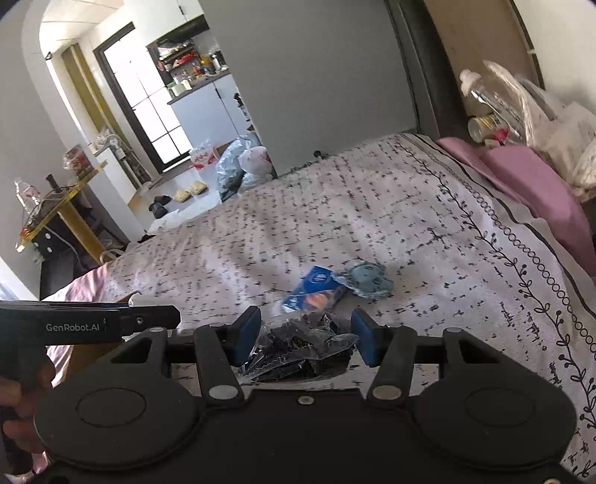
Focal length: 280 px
### distance from camera to the surface at (303, 114)? Answer in a sentence.
I'd estimate 4.6 ft.

### distance from camera to the cloth at (367, 279)? Answer in a sentence.
I'd estimate 1.0 ft.

### distance from camera to the pink pillow at (529, 175)? Answer in a sentence.
I'd estimate 1.1 ft.

